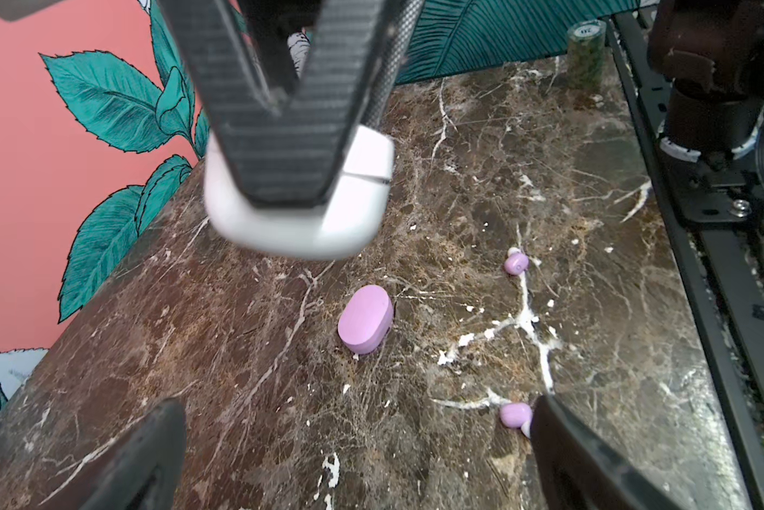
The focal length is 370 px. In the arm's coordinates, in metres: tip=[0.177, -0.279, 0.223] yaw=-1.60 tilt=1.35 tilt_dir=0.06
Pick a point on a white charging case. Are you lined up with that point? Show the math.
White charging case: pixel (295, 219)
Going straight down, the gripper lands: below the picture
Error right in the picture: about 0.012 m
Error up in the picture: about 0.007 m
Picture right, in the arm's axes = (cos(yaw), sin(yaw)) = (cos(-1.60), sin(-1.60)) = (-0.029, -1.000)
Picture up, in the arm's axes = (-sin(yaw), cos(yaw)) = (1.000, -0.029)
Move = error right * picture right + error up * picture up = 0.012 * (-0.029, -1.000) + 0.007 * (1.000, -0.029) = (0.007, -0.012) m
Target = tip + move = (0.177, -0.279) + (0.007, -0.012) = (0.184, -0.291) m
Length of the move = sqrt(0.007^2 + (-0.012)^2) = 0.014 m
Lined up (within 0.02 m)? 0.014 < 0.02, so yes
